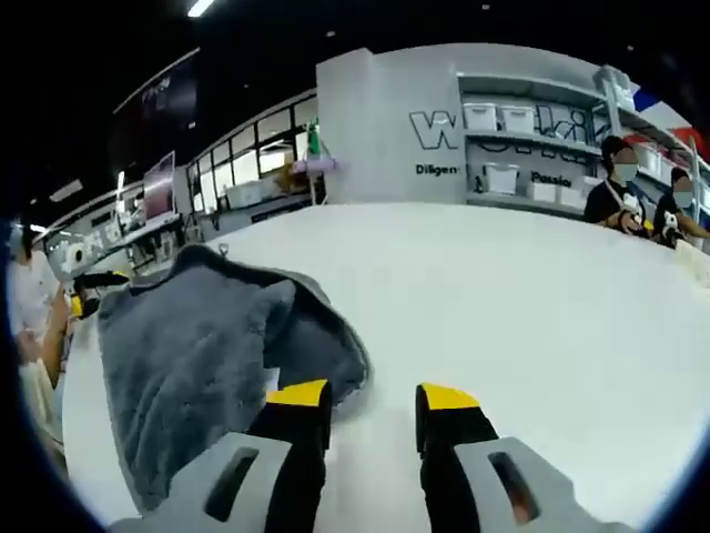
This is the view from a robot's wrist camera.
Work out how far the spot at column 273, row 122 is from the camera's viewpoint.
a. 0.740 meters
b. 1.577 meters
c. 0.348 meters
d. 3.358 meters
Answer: d. 3.358 meters
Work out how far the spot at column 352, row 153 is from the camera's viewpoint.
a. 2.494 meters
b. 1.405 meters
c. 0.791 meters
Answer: a. 2.494 meters
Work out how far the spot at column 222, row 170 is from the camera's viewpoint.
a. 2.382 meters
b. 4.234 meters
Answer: b. 4.234 meters
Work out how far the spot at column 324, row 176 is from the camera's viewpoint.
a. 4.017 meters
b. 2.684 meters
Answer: b. 2.684 meters
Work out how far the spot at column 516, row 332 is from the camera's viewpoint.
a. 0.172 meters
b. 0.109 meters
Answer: a. 0.172 meters
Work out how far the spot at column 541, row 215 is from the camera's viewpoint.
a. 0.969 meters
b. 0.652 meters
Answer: b. 0.652 meters
